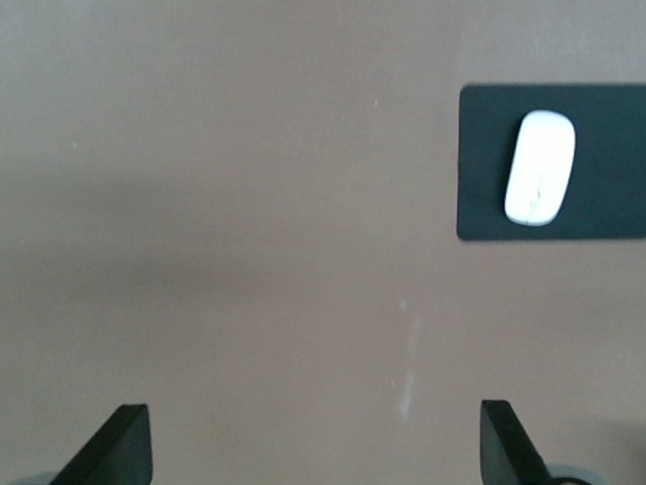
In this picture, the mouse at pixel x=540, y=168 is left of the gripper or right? right
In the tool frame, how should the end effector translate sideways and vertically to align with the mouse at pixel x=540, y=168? 0.195 m right; 0.060 m up
